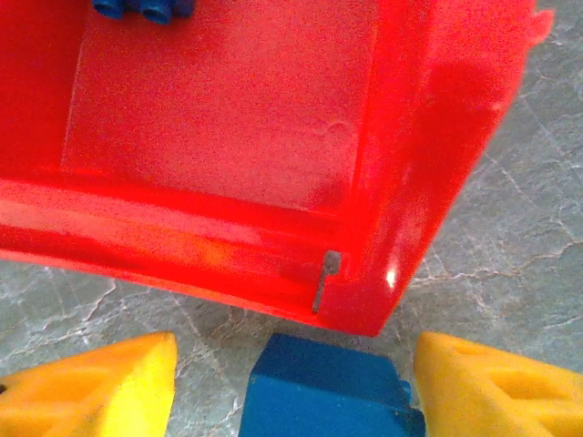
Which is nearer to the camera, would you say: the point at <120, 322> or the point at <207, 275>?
the point at <207, 275>
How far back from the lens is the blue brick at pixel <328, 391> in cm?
8.4 centimetres
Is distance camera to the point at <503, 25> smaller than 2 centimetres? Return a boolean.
false
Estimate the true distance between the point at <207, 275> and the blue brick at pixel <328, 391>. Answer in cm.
4.0 centimetres
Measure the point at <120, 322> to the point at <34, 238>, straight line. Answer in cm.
5.1 centimetres
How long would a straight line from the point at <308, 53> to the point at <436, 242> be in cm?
7.2 centimetres
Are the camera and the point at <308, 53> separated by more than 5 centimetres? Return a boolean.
true
